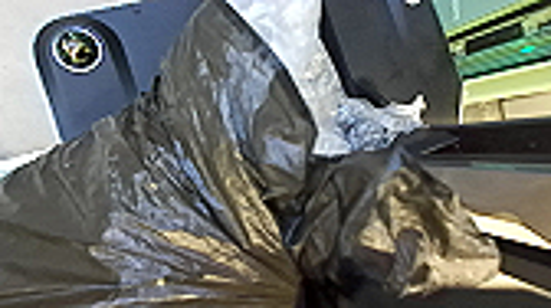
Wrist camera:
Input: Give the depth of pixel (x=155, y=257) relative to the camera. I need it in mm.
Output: Maybe 124 mm.
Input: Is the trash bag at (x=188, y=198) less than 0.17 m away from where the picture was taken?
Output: Yes
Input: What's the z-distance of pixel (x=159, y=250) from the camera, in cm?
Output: 12.4 cm from the camera.
